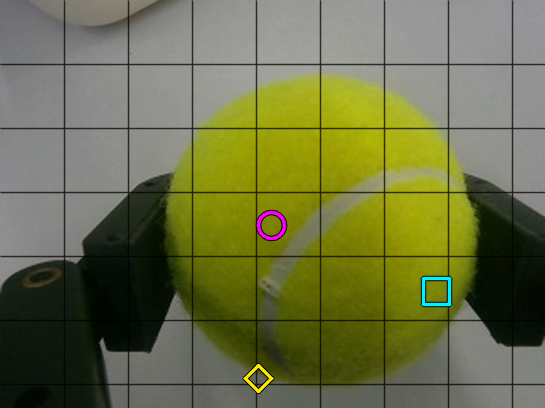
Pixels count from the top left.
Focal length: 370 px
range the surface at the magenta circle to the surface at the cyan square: 3.3 cm.
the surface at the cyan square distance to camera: 6.8 cm.
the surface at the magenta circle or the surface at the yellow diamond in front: The surface at the magenta circle.
